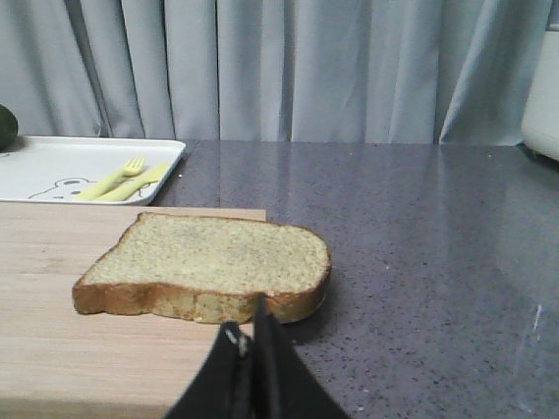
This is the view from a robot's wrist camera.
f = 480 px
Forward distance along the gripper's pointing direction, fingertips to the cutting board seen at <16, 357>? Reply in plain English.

10.2 cm in the pointing direction.

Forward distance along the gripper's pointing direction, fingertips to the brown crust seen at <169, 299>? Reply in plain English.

14.0 cm in the pointing direction.

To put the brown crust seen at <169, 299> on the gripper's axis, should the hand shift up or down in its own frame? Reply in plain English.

In the gripper's own frame, pointing straight at the brown crust seen at <169, 299> requires the gripper to move down.

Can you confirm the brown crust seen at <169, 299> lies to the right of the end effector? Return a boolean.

false

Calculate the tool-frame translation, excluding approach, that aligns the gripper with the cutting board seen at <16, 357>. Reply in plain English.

It's 11.4 cm left and 7.4 cm down in the gripper's frame.

